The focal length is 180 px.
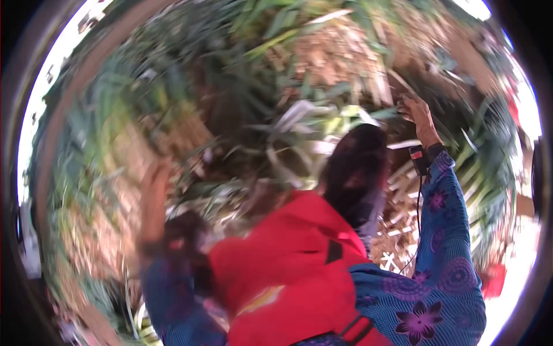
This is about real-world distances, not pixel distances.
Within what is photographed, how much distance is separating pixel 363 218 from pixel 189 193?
27.40 inches

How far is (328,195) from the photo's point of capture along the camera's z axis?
0.403m

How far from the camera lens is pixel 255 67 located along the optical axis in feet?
2.326

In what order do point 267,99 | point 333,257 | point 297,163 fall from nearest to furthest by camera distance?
point 333,257 < point 297,163 < point 267,99

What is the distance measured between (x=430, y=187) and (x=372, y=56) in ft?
2.147

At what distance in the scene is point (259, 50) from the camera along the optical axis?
27.00 inches

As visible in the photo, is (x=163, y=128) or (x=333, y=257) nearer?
(x=333, y=257)

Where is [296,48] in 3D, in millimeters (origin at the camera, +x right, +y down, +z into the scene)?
(90, -590, 636)

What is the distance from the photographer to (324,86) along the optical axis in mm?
691

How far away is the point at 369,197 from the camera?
0.355 meters

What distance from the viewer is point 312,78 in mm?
683

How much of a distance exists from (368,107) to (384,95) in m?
0.137

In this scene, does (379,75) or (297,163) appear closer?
(297,163)

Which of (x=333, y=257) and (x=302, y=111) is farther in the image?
(x=302, y=111)

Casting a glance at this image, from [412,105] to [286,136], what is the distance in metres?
0.458

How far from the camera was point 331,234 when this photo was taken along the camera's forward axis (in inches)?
13.64

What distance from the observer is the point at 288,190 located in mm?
634

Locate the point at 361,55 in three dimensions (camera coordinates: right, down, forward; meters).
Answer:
(0.406, -0.600, 0.626)

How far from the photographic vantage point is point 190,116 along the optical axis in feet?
2.325

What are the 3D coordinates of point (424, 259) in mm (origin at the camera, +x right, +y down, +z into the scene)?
(339, 181, 268)

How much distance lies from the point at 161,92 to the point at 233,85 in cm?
37.7

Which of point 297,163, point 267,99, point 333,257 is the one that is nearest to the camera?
point 333,257

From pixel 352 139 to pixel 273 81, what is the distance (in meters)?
0.509
